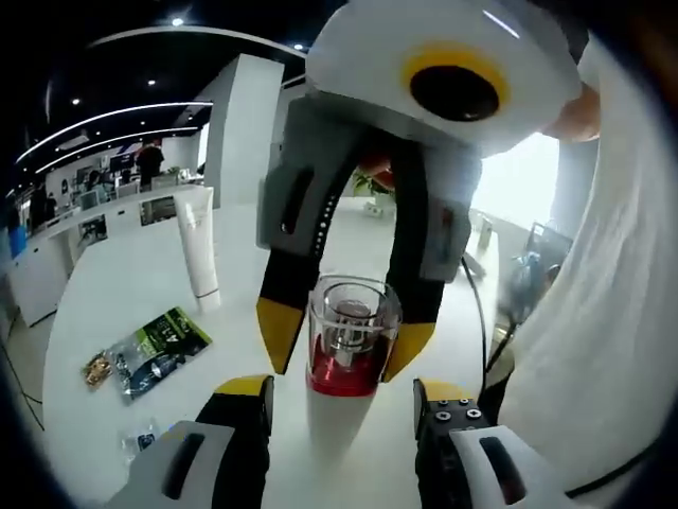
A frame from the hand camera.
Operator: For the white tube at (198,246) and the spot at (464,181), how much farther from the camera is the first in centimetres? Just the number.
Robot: 16.7
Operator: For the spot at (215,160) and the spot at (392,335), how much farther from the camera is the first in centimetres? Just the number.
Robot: 204.3
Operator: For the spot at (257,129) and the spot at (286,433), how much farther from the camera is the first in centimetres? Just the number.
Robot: 206.0
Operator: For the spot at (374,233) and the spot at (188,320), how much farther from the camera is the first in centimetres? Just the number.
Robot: 51.6
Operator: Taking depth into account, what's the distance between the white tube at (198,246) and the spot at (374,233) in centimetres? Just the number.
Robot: 62.3
